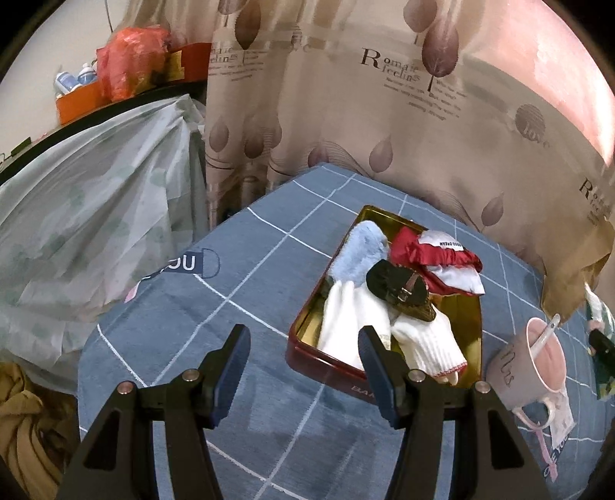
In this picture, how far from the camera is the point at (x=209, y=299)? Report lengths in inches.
approximately 9.2 in

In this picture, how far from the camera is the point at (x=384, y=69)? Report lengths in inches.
approximately 13.0 in

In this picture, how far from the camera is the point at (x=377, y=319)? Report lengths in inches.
approximately 7.6 in

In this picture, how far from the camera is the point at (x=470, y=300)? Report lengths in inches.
approximately 9.1 in

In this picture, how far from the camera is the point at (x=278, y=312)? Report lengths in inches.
approximately 9.4 in

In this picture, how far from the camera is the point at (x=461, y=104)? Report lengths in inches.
approximately 11.6 in

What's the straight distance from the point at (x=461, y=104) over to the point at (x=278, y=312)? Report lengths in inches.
approximately 19.2 in

